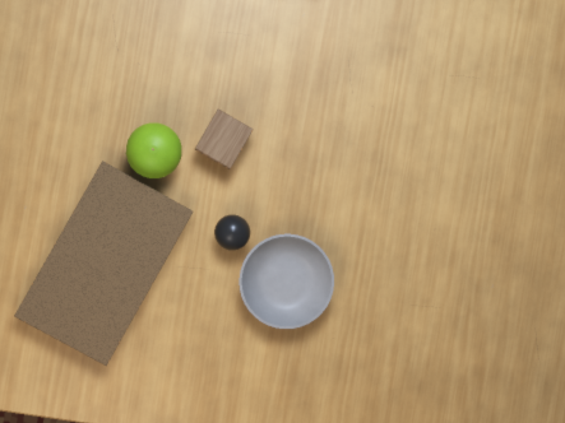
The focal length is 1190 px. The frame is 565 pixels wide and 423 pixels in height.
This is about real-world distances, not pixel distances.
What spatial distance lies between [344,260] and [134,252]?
9.98 inches

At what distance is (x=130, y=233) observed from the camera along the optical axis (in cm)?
140.6

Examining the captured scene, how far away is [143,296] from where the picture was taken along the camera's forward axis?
1.408m

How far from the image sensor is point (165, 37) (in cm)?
143.1

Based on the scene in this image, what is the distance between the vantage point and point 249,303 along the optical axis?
141.6cm

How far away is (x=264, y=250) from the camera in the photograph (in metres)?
1.427

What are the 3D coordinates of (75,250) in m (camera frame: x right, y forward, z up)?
(-0.241, 1.402, -0.046)

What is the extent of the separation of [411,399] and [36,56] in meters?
0.611

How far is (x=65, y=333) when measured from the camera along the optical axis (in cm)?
140.1

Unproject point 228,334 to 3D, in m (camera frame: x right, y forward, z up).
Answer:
(-0.064, 1.439, -0.148)

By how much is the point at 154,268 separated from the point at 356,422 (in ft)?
1.016

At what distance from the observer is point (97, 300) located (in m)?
1.404

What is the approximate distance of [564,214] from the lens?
146.9 centimetres
